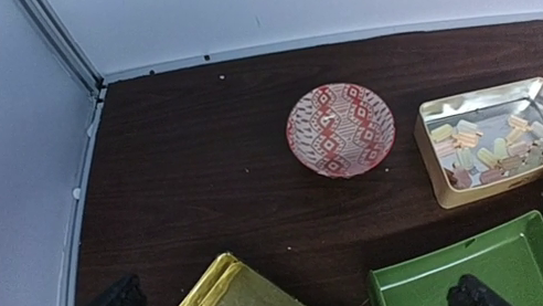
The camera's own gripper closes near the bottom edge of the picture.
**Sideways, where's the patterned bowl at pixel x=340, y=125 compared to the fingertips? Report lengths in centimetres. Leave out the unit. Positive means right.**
+5.2

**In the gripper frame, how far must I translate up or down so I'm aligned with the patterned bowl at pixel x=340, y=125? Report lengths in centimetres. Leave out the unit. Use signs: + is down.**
+11.8

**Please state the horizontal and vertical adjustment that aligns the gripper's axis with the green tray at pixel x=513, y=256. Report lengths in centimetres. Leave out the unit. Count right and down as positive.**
+23.8, +20.1

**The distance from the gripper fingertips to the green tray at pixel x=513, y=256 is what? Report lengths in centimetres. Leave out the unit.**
36.0

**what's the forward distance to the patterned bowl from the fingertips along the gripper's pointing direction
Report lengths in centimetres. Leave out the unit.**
34.0

